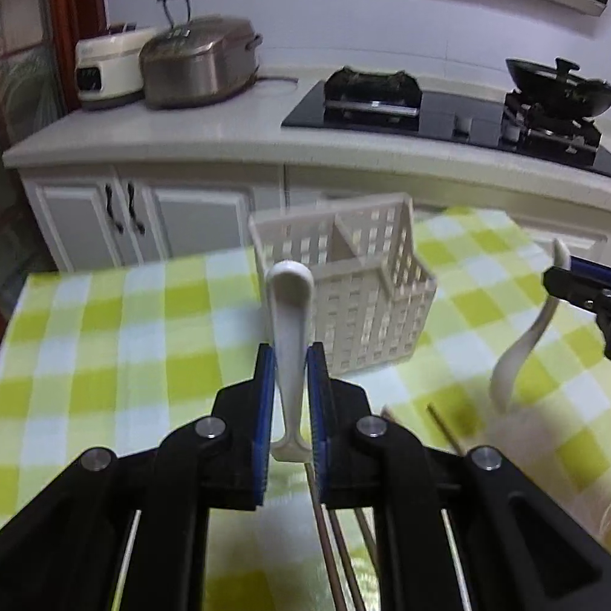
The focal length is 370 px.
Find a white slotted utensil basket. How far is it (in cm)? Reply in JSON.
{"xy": [375, 290], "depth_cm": 28.5}
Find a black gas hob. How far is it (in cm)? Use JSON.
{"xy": [462, 127], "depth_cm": 61.7}
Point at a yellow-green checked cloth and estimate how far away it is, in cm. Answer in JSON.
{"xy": [112, 359], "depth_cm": 37.3}
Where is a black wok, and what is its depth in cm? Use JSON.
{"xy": [570, 97], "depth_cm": 56.9}
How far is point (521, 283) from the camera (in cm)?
45.2
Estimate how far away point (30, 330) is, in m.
0.401
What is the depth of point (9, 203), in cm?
97.0
